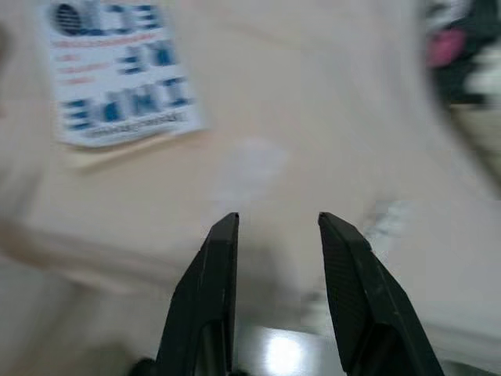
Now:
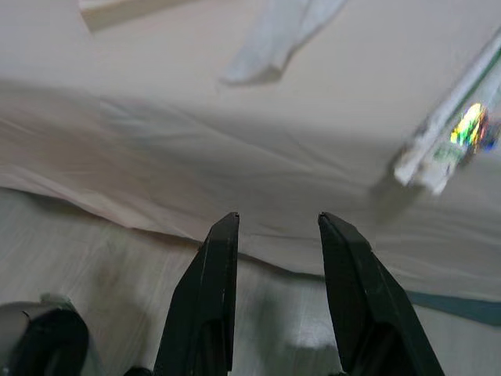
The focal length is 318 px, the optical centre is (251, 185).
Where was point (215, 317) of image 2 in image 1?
on the gripper
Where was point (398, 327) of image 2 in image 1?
on the gripper
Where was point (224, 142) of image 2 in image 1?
hidden
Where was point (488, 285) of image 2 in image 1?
hidden
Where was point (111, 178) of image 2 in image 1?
[111, 270]
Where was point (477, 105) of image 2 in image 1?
hidden
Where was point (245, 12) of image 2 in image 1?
[205, 192]
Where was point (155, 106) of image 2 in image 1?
[149, 253]
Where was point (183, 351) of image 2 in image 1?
on the gripper
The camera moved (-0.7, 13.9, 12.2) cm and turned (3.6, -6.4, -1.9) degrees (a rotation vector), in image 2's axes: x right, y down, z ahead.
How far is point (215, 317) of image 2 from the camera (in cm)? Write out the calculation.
Same point in image 1: it moves with the camera, so can't triangulate
Depth by eye ≈ 6.8 cm
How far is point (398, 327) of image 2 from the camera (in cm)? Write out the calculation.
Same point in image 1: it moves with the camera, so can't triangulate
Depth by eye ≈ 6.5 cm
